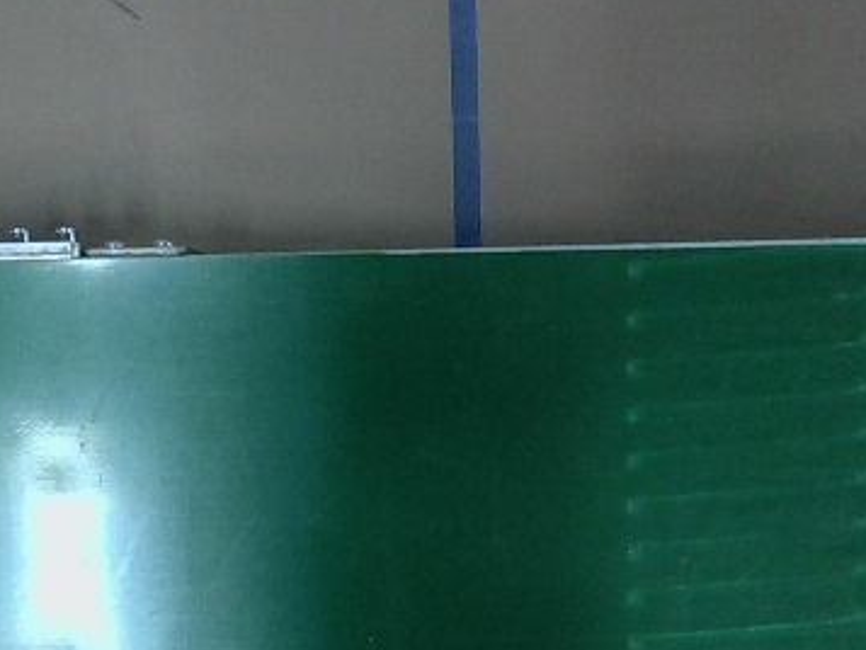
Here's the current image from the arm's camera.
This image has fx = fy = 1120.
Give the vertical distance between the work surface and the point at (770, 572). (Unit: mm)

67 millimeters

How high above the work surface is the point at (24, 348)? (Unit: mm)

68 millimeters

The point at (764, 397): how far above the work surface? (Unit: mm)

67 millimeters

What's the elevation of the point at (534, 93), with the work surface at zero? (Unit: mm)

0 millimeters

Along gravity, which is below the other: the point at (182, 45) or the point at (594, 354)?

The point at (182, 45)

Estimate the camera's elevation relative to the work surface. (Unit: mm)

431 millimeters

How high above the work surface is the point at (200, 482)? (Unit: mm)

67 millimeters

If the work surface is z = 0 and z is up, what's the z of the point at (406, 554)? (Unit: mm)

68 millimeters

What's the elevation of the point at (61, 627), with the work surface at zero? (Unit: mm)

68 millimeters

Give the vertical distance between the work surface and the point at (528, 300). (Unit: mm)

68 millimeters

